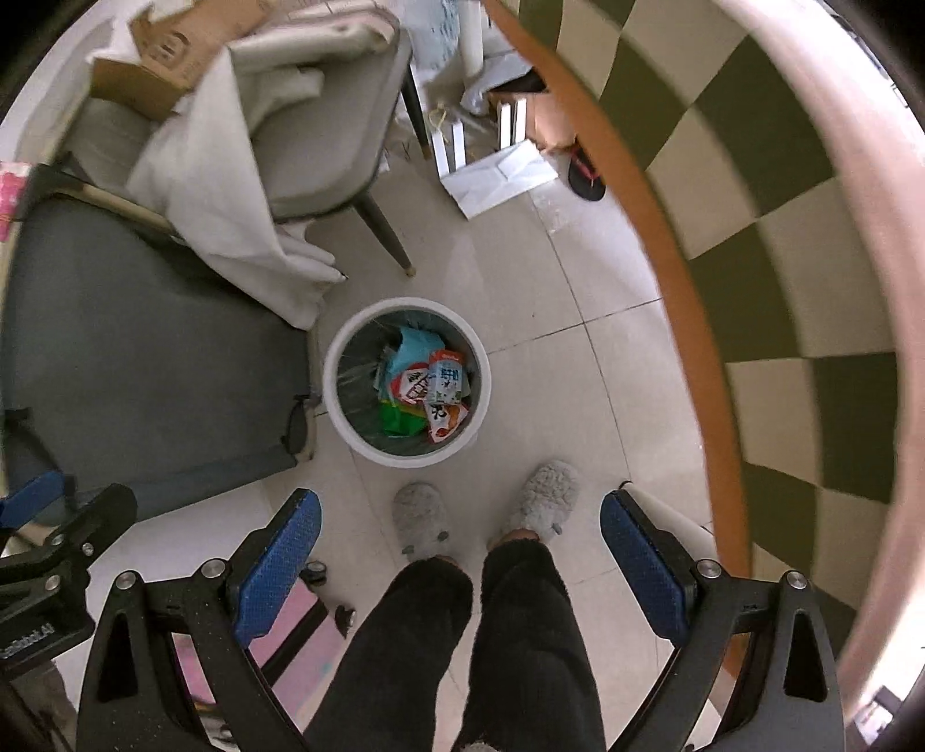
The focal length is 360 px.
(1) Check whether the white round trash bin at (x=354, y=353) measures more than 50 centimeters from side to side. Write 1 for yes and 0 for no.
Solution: 0
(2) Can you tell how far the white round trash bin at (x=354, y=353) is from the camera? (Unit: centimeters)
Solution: The white round trash bin at (x=354, y=353) sits about 55.3 centimeters away.
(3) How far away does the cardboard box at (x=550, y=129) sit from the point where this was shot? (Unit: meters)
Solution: Looks like 0.658 meters.
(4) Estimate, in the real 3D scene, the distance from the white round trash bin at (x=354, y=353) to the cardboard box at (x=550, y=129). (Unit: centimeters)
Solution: I get 69.1 centimeters.
